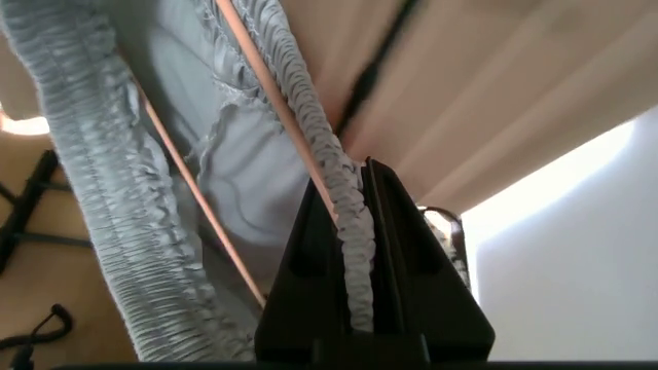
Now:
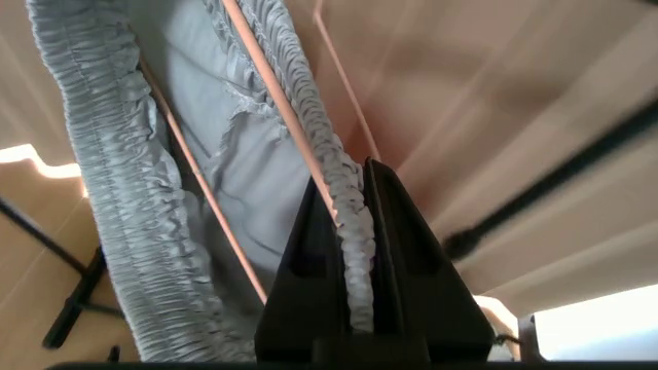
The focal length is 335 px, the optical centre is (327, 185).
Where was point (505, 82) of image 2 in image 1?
out of view
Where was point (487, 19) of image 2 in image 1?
out of view
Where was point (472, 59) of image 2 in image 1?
out of view
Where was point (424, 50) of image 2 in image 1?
out of view
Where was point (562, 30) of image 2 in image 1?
out of view
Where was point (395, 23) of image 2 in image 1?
out of view
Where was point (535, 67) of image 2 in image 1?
out of view
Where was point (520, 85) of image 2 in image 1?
out of view
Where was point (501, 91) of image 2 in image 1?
out of view
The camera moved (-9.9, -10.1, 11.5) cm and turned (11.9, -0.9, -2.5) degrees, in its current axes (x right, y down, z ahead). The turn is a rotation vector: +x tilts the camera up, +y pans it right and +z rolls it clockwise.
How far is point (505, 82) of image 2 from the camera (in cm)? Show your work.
Same point in image 1: out of view, so can't triangulate
Depth ≈ 56.7 cm
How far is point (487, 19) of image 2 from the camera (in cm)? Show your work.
Same point in image 1: out of view, so can't triangulate
Depth ≈ 48.0 cm
